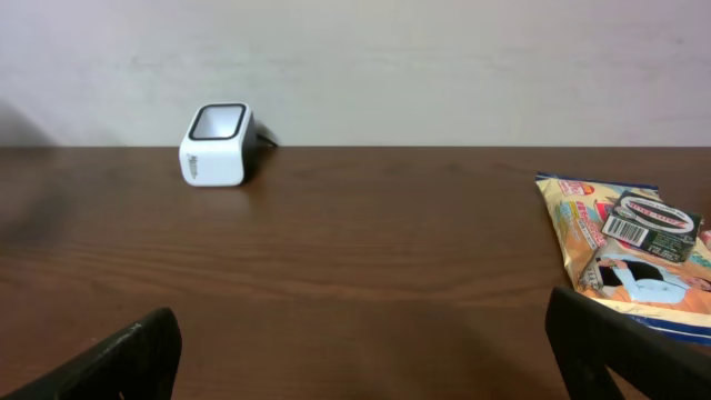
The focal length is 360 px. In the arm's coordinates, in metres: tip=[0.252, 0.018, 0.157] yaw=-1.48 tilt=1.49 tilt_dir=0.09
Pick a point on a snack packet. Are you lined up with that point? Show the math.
Snack packet: pixel (656, 289)
Going straight down, the gripper lands: below the picture
Error right in the picture: about 0.232 m
Error up in the picture: about 0.144 m
Picture right, in the arm's axes = (cos(yaw), sin(yaw)) = (cos(-1.48), sin(-1.48)) = (0.091, -0.996)
Picture up, in the arm's axes = (-sin(yaw), cos(yaw)) = (0.996, 0.091)
Move = error right * picture right + error up * picture up = 0.232 * (0.091, -0.996) + 0.144 * (0.996, 0.091) = (0.165, -0.218) m
Goal = tip + move = (0.252, 0.018) + (0.165, -0.218) = (0.417, -0.200) m
Length of the move = sqrt(0.165^2 + (-0.218)^2) = 0.273 m
Lined up (within 0.02 m)? 0.273 >= 0.02, so no
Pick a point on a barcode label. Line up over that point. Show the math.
Barcode label: pixel (618, 228)
Going straight down, the gripper lands: below the picture
Error right in the picture: about 0.238 m
Error up in the picture: about 0.204 m
Picture right, in the arm's axes = (cos(yaw), sin(yaw)) = (cos(-1.48), sin(-1.48)) = (0.091, -0.996)
Picture up, in the arm's axes = (-sin(yaw), cos(yaw)) = (0.996, 0.091)
Move = error right * picture right + error up * picture up = 0.238 * (0.091, -0.996) + 0.204 * (0.996, 0.091) = (0.225, -0.218) m
Goal = tip + move = (0.252, 0.018) + (0.225, -0.218) = (0.477, -0.200) m
Length of the move = sqrt(0.225^2 + (-0.218)^2) = 0.313 m
Lined up already (within 0.02 m)? 0.313 >= 0.02, so no
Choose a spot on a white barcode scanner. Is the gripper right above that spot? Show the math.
White barcode scanner: pixel (218, 146)
Going straight down, the gripper lands: below the picture
Error right in the picture: about -0.184 m
Error up in the picture: about 0.392 m
Picture right, in the arm's axes = (cos(yaw), sin(yaw)) = (cos(-1.48), sin(-1.48)) = (0.091, -0.996)
Picture up, in the arm's axes = (-sin(yaw), cos(yaw)) = (0.996, 0.091)
Move = error right * picture right + error up * picture up = -0.184 * (0.091, -0.996) + 0.392 * (0.996, 0.091) = (0.374, 0.219) m
Goal = tip + move = (0.252, 0.018) + (0.374, 0.219) = (0.626, 0.237) m
Length of the move = sqrt(0.374^2 + 0.219^2) = 0.433 m
Lined up (within 0.02 m)? 0.433 >= 0.02, so no
